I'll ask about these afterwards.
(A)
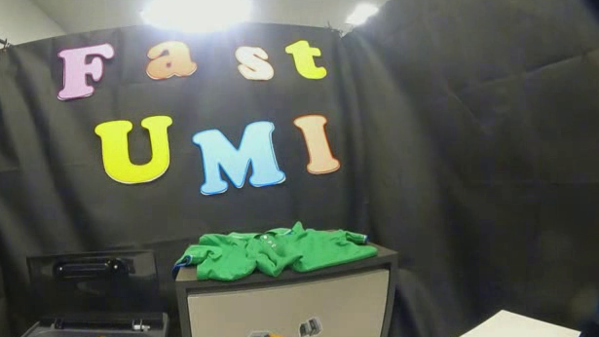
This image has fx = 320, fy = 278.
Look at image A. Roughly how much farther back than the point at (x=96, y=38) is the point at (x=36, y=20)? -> about 53 centimeters
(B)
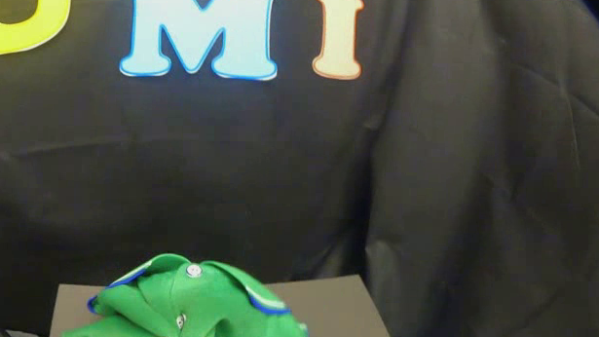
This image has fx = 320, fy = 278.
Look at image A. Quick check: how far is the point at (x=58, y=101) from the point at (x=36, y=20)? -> about 170 centimeters
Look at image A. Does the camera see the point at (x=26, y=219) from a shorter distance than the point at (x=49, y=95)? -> yep
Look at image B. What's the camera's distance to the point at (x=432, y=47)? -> about 82 centimeters
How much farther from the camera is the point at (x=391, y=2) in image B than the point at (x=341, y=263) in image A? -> 31 centimeters
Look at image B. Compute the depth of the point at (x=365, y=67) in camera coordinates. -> about 86 centimeters
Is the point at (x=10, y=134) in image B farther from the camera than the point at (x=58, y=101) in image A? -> nope
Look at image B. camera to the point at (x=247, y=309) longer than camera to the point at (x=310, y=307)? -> nope
